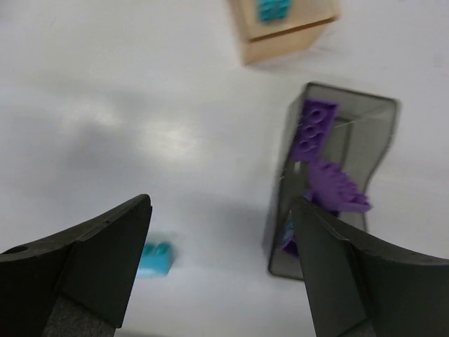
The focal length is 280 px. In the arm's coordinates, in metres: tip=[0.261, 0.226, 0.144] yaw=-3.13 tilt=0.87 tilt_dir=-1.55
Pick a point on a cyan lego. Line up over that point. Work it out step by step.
Cyan lego: at (156, 259)
Where the gripper would land: (226, 185)
Error right in the picture ≈ -0.063 m
Error up in the picture ≈ -0.066 m
Picture right, in the arm's axes = (cos(yaw), sin(yaw)) = (cos(-3.13), sin(-3.13)) = (-1.000, -0.012)
Picture up, in the arm's axes = (-sin(yaw), cos(yaw)) = (0.012, -1.000)
Move = error right × picture right + error up × picture up = -0.063 × (-1.000, -0.012) + (-0.066) × (0.012, -1.000) = (0.062, 0.067) m
New position = tip + move = (0.261, 0.226) + (0.062, 0.067) = (0.323, 0.293) m
Distance to move = √(0.062² + 0.067²) = 0.091 m
Lined up before moving (within 0.02 m)? 0.091 ≥ 0.02, so no
